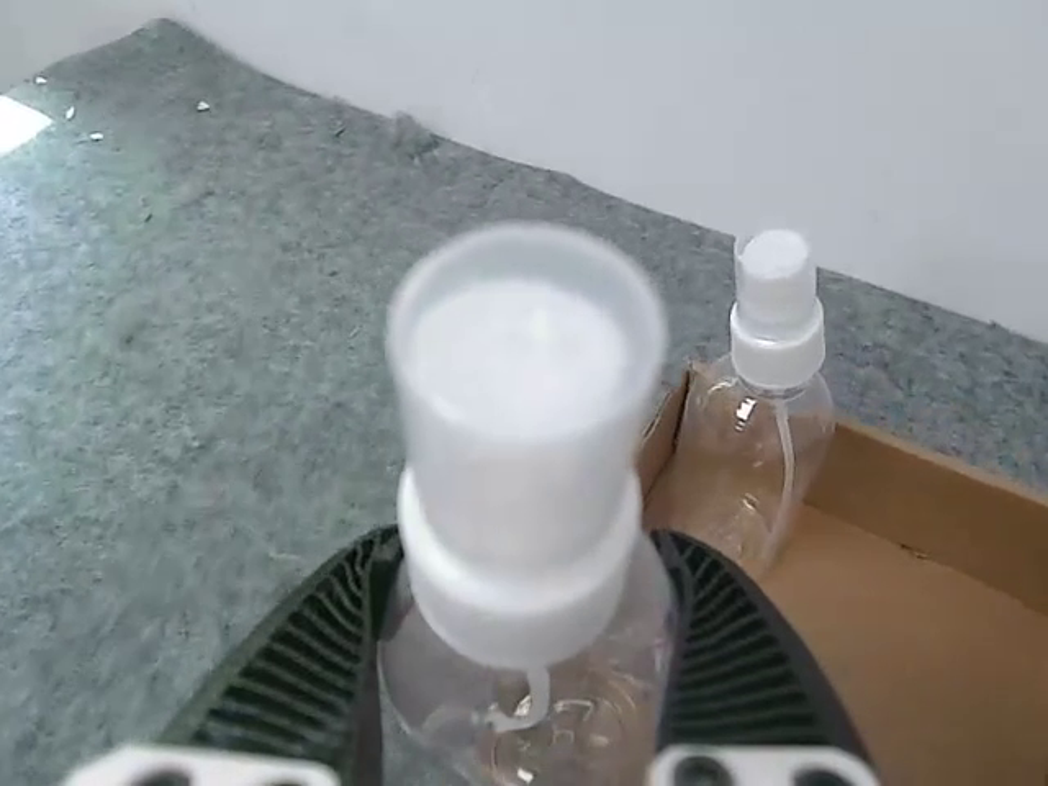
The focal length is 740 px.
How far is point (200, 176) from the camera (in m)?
0.44
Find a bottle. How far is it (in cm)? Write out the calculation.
Pixel: (737, 495)
Edges: (693, 376), (834, 423)
Apparent span = sqrt((834 - 693)**2 + (423 - 376)**2) = 149 px
Physical span ~ 5.1 cm
Distance = focal length * physical span / apparent span = 740 * 5.1 / 149 = 25.3 cm
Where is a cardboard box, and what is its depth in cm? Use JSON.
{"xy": [907, 577], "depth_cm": 26.9}
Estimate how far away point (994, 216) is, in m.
0.32
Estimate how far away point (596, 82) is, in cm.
37.2
